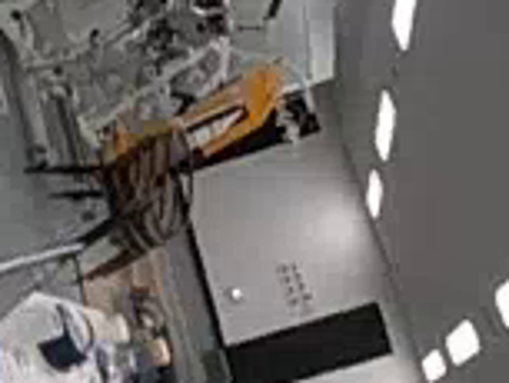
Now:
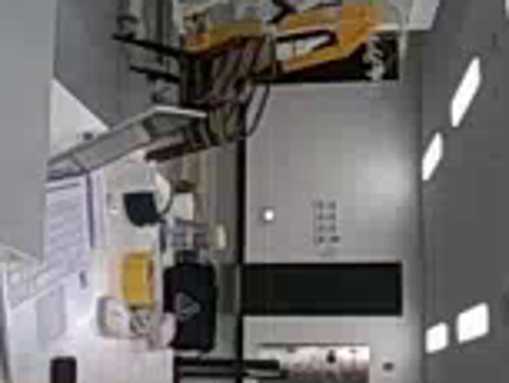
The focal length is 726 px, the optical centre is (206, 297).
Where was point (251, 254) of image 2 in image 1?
[230, 335]
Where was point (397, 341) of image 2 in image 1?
[396, 379]
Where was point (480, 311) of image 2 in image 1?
[466, 329]
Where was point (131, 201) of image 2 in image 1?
[47, 348]
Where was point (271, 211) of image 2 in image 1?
[237, 289]
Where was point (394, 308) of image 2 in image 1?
[383, 347]
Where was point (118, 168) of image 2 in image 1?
[16, 320]
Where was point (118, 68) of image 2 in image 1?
[36, 201]
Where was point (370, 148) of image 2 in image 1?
[313, 202]
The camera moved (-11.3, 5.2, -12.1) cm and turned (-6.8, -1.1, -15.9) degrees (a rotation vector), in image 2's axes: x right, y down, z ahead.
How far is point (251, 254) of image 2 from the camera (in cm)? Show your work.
Match in image 1: (230, 335)
Lens distortion: small
Without the rotation = (230, 335) rotated by (6.8, 1.1, 15.9) degrees = (244, 257)
Disparity in x = 244 - 251 = -7 px, too small to triangulate
Estimated depth ≈ 884.3 cm
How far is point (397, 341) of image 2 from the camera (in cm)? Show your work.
Match in image 1: (396, 379)
Lens distortion: small
Without the rotation = (396, 379) rotated by (6.8, 1.1, 15.9) degrees = (391, 344)
Disparity in x = 391 - 397 = -6 px, too small to triangulate
Estimated depth ≈ 851.7 cm
